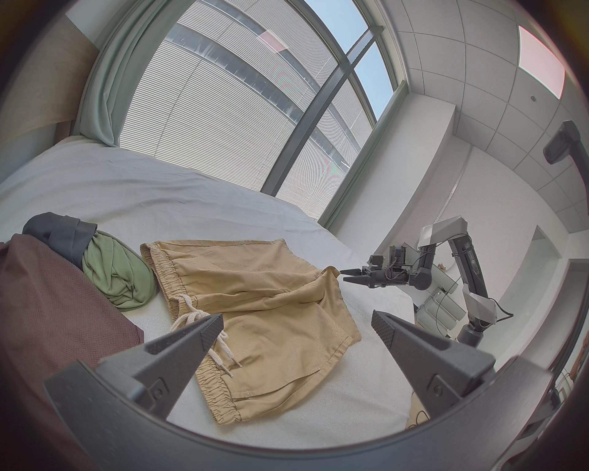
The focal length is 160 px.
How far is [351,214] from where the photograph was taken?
2.17 meters

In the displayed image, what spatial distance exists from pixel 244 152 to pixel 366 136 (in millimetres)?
1798

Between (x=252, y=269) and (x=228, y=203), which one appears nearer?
(x=252, y=269)

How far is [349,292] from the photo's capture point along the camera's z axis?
22.17 inches

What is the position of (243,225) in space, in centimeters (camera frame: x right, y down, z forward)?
(-19.3, -4.0, 58.6)

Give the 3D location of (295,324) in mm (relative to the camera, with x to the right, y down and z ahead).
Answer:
(2, 181, 300)

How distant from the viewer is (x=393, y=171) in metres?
1.83

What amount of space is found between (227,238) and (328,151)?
169.1 centimetres

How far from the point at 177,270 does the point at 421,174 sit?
8.020ft

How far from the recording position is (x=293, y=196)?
177.3 cm

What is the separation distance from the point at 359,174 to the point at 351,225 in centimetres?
74.0

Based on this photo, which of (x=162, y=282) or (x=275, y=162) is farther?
(x=275, y=162)

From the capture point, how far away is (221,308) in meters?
0.23

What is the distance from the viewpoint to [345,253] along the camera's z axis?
42.81 inches

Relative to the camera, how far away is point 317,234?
1.11 m

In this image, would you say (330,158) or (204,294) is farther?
(330,158)

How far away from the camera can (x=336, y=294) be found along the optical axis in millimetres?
453

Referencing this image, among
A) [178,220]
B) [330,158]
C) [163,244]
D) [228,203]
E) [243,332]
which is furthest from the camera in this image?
[330,158]

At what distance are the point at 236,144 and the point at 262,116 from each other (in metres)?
0.33

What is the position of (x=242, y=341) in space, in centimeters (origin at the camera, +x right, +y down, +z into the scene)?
(-8.0, 16.2, 21.1)

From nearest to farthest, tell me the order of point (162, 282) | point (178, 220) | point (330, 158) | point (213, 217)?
1. point (162, 282)
2. point (178, 220)
3. point (213, 217)
4. point (330, 158)

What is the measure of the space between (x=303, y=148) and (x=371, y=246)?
1494 mm

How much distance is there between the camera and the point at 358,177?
6.769 ft
